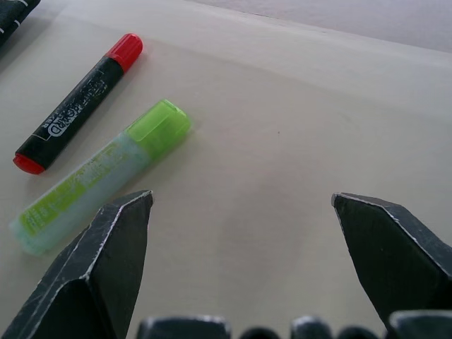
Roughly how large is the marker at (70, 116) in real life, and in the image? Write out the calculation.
True size ≈ 12.3 cm
Endpoints: (22, 169), (141, 40)
Size in the image = √((141 - 22)² + (169 - 40)²) = 176 px
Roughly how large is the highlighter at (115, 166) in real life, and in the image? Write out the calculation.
True size ≈ 11.8 cm
Endpoints: (20, 242), (184, 112)
Size in the image = √((184 - 20)² + (242 - 112)²) = 209 px
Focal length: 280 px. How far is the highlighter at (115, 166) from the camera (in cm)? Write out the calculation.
Distance = focal length · true size / size in the image = 280 · 11.8 / 209 = 15.8 cm
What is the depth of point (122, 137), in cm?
16.9
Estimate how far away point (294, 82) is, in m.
0.18
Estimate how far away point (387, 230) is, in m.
0.07
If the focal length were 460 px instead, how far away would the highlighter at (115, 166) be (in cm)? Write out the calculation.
Distance = focal length · true size / size in the image = 460 · 11.8 / 209 = 26.0 cm
